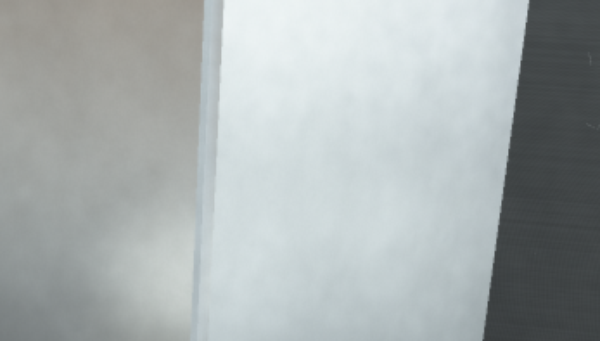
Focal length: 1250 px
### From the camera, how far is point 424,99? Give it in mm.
486 mm.

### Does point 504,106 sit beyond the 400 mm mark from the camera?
Yes.

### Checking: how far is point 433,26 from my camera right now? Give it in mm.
478 mm.

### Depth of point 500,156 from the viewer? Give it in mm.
566 mm.

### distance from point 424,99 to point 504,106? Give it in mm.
80 mm.

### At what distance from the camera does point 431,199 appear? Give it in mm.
513 mm.

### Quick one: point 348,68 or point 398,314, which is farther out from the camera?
Point 398,314.

